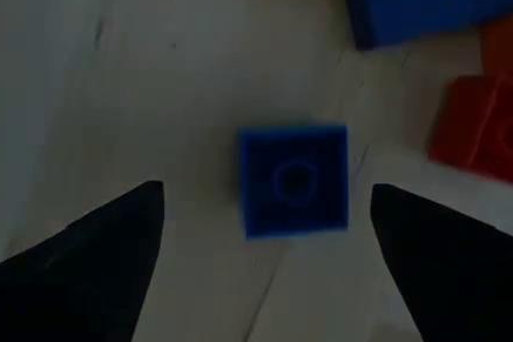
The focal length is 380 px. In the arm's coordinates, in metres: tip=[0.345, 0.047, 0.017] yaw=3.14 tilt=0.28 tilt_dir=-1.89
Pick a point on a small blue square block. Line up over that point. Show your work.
Small blue square block: at (294, 180)
Going straight down, the gripper lands at: (266, 189)
Gap right in the image ≈ 0.008 m
Gap up in the image ≈ 0.002 m
Image right, in the arm's axes = (cos(yaw), sin(yaw)) = (cos(3.14), sin(3.14)) = (-1.000, 0.002)
Image up, in the arm's axes = (-sin(yaw), cos(yaw)) = (-0.002, -1.000)
Move = gap right · image right + gap up · image up = 0.008 · (-1.000, 0.002) + 0.002 · (-0.002, -1.000) = (-0.008, -0.002) m
New position = tip + move = (0.345, 0.047) + (-0.008, -0.002) = (0.337, 0.045) m
Distance to move = √((-0.008)² + (-0.002)²) = 0.008 m
Lined up to begin with (within 0.02 m)? 0.008 < 0.02, so yes
